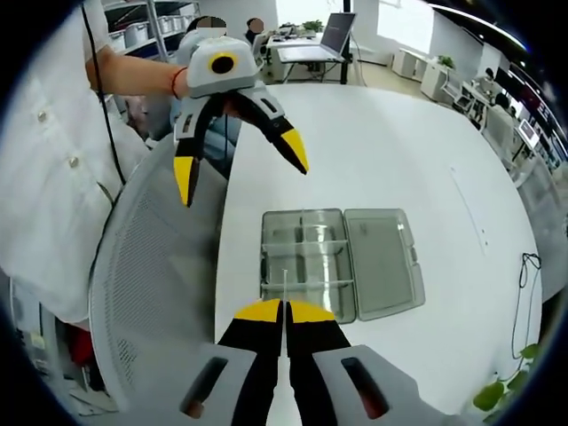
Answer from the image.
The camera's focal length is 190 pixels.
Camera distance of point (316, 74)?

around 2.320 m

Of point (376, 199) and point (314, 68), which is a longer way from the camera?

point (314, 68)

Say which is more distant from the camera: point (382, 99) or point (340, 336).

point (382, 99)

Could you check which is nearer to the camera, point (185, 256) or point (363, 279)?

point (363, 279)

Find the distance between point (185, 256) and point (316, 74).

around 3.161 m

